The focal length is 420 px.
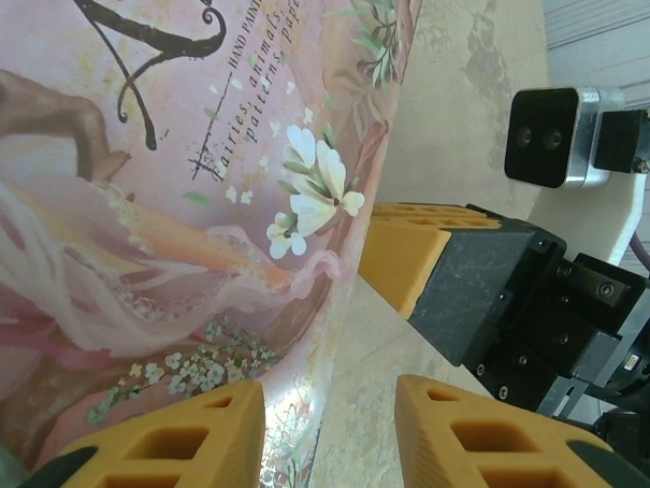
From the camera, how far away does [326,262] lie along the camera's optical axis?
0.117 meters

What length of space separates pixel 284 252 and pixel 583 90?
0.397ft

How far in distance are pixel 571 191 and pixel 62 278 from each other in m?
0.181

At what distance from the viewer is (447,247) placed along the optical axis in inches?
5.43

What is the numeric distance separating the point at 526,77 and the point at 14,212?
0.529 meters

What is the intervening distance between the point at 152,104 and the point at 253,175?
0.027 m

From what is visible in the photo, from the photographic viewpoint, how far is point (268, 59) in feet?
0.336

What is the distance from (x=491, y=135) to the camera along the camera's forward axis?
404 mm

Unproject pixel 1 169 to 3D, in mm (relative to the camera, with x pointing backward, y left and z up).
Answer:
(-66, 51, 12)

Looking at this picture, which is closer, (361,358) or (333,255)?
(333,255)

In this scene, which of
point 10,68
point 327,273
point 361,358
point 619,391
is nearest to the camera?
point 10,68

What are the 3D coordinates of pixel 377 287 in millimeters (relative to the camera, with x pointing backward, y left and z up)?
(-147, -18, -15)

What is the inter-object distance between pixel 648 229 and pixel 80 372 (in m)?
0.693

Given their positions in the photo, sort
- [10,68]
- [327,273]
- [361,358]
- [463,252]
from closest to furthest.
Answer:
[10,68], [327,273], [463,252], [361,358]

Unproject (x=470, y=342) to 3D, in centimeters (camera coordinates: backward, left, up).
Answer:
(-15.8, -5.4, -3.7)

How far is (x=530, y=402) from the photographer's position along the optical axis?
0.144 metres

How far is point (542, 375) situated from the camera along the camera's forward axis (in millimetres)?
142

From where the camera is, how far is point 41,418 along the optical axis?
70mm

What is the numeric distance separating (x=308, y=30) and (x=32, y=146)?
74 mm

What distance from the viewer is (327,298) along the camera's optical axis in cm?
11.7

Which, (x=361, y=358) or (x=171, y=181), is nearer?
(x=171, y=181)

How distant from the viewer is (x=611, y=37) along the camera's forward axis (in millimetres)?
538

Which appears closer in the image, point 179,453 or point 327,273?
point 179,453
